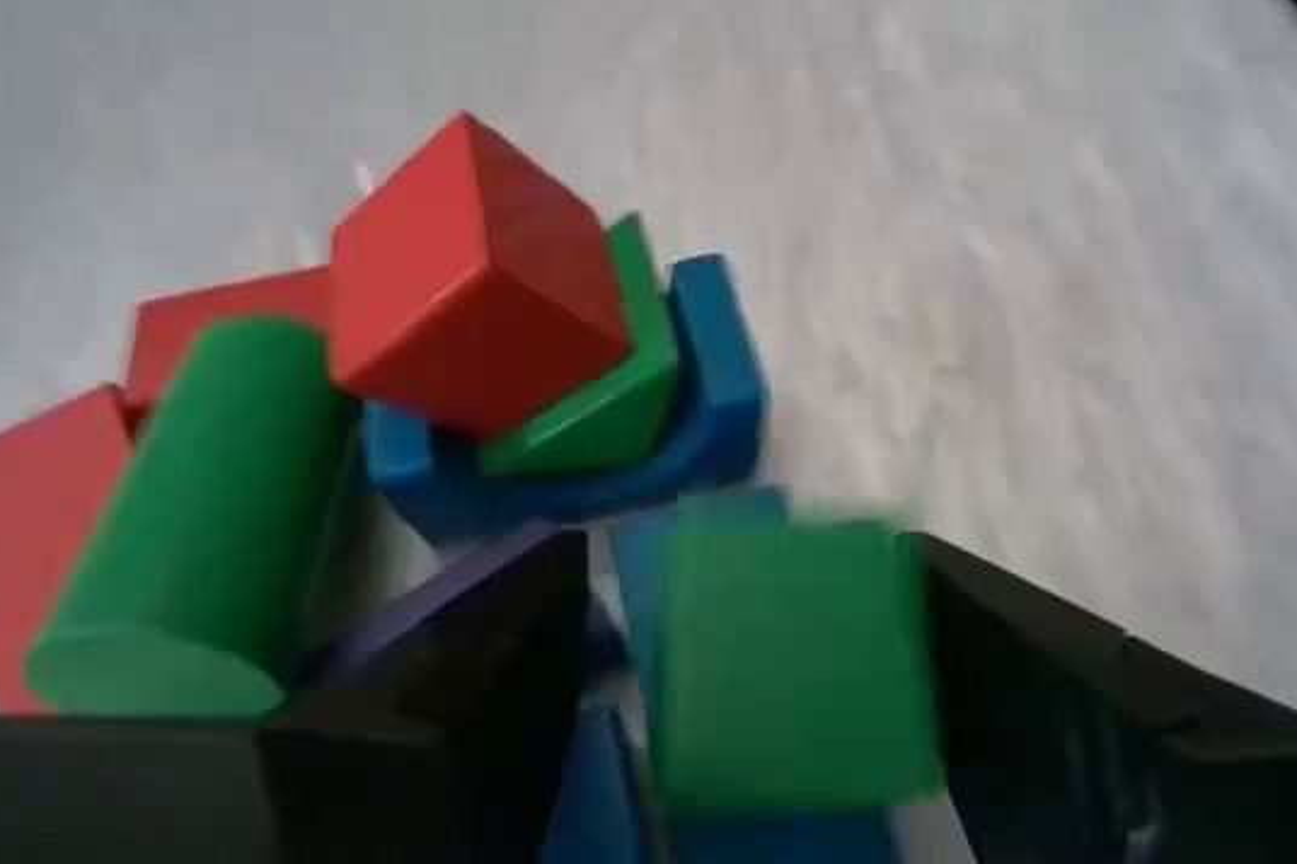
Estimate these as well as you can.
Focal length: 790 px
Question: teleop here, will the green cube at (797, 674) fit between the pads at 0.04 m open? (yes/no)
Answer: yes

Question: Of the green cylinder and the blue block at (448, 499), which is a longer way from the camera?
Answer: the blue block

